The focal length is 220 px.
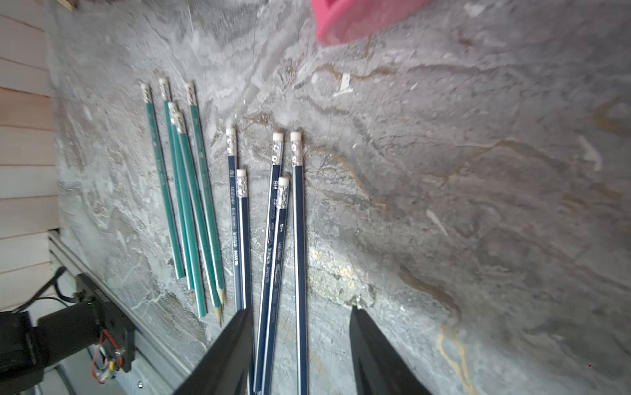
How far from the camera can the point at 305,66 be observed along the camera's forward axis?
0.452ft

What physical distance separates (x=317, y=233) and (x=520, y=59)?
12.2cm

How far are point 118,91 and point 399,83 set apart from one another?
318mm

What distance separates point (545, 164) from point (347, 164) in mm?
82

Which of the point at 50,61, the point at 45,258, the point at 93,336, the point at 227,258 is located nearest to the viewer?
the point at 227,258

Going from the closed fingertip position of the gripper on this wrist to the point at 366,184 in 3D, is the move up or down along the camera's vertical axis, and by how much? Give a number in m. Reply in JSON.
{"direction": "up", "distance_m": 0.056}

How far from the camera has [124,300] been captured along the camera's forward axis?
31.0 centimetres

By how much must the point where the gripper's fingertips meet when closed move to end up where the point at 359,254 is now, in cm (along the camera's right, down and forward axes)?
(3.3, -1.8, 3.5)

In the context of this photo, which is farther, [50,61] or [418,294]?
[50,61]

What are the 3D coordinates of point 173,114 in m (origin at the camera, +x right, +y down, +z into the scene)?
(-0.119, -0.069, 0.203)

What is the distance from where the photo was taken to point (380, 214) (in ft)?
0.401

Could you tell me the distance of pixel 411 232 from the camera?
0.115 metres

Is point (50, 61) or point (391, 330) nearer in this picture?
point (391, 330)

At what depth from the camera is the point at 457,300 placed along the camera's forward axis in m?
0.107

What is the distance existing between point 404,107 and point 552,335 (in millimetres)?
110

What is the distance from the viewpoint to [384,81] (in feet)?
0.379

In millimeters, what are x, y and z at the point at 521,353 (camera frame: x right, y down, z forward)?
(96, 65, 97)

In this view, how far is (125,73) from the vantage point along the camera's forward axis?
0.254 metres

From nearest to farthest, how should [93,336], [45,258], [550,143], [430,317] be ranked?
[550,143]
[430,317]
[93,336]
[45,258]

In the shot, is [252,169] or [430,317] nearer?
[430,317]

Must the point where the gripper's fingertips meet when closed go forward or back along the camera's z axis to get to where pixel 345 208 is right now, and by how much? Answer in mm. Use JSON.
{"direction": "forward", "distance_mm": 37}

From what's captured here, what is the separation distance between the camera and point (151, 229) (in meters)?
0.253

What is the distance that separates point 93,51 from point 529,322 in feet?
1.578

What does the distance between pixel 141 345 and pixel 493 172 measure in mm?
413

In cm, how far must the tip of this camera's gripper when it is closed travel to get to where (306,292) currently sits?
5.8

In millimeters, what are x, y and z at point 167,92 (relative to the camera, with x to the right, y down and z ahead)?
(-131, -92, 213)

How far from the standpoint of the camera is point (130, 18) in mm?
238
